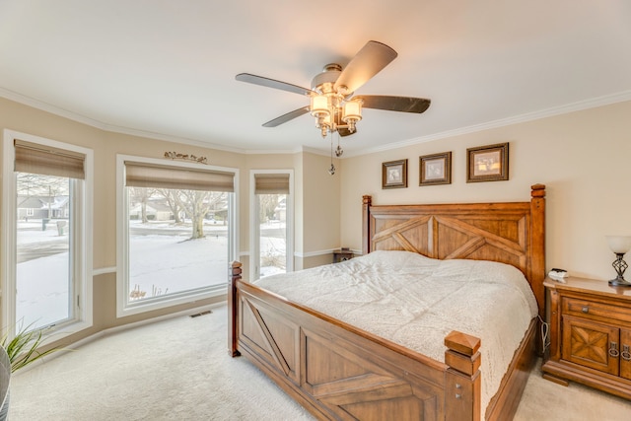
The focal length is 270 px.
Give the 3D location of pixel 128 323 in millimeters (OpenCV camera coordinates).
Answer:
(-2326, 1412, 3361)

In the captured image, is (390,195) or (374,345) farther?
(390,195)

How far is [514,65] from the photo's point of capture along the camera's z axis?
191cm

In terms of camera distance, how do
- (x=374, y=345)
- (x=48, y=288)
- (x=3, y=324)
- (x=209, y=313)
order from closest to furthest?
(x=374, y=345) → (x=3, y=324) → (x=48, y=288) → (x=209, y=313)

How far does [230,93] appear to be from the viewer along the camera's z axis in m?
2.36

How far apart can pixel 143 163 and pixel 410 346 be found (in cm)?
365

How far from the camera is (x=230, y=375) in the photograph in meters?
2.44

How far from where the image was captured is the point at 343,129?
2275 mm

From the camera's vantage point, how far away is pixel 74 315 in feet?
9.82

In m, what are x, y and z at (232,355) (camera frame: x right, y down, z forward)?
(-0.84, 1.46, 2.72)

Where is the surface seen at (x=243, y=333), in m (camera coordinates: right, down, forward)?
(-0.72, 1.22, 2.67)

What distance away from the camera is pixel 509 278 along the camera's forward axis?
2.56m

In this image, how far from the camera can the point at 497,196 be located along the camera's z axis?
311cm

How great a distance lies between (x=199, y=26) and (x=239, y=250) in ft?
10.8

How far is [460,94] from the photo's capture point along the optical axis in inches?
92.8

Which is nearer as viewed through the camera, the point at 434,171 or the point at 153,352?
the point at 153,352

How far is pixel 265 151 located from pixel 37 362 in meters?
3.50

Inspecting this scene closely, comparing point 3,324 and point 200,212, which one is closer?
point 3,324

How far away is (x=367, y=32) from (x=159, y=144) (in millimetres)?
3164

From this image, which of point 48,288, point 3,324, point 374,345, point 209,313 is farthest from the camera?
point 209,313

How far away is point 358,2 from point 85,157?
3.25 meters

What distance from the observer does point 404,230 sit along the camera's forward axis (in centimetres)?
379

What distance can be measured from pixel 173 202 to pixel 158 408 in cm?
257
